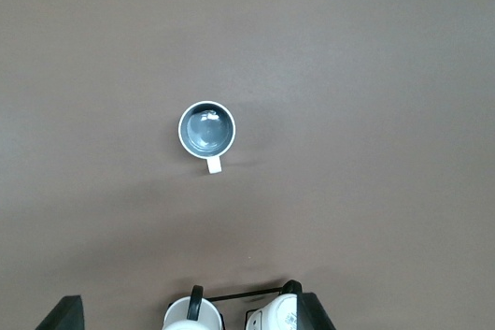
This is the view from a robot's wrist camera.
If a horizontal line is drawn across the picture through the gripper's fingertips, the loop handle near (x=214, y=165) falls above it.
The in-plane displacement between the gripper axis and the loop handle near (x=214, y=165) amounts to 1.5 cm right and 1.8 cm up.
